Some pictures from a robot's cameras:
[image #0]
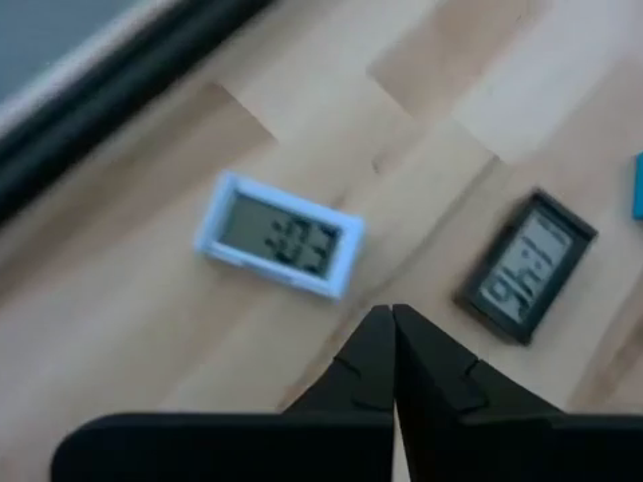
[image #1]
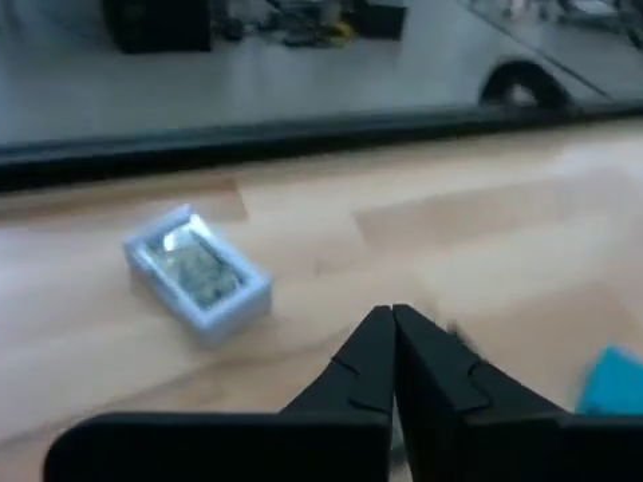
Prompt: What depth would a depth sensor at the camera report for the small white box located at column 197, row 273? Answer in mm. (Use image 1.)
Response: 187 millimetres.

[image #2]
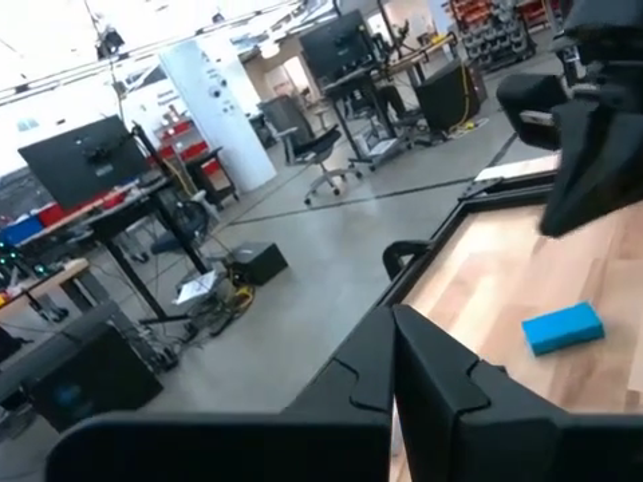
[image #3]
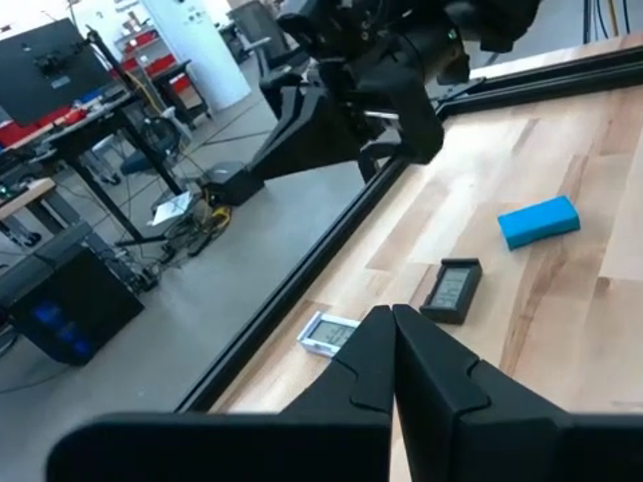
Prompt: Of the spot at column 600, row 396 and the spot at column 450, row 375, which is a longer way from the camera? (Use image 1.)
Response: The spot at column 600, row 396, I'd say.

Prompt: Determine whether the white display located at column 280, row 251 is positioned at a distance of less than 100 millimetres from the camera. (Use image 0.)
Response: No.

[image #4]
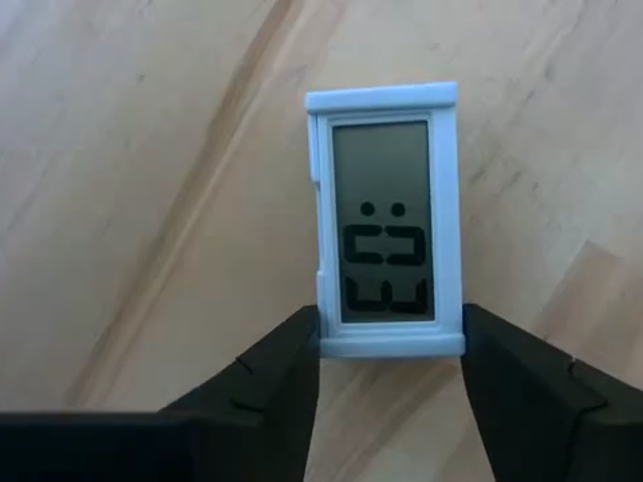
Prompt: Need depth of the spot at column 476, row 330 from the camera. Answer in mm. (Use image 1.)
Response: Somewhere near 194 millimetres.

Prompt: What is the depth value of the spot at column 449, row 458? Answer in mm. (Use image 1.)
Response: About 61 millimetres from the camera.

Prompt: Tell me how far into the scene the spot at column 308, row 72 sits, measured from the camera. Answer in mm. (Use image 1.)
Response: The depth is 2428 millimetres.

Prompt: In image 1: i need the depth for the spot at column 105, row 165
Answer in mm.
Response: The camera is 239 millimetres from the spot at column 105, row 165.

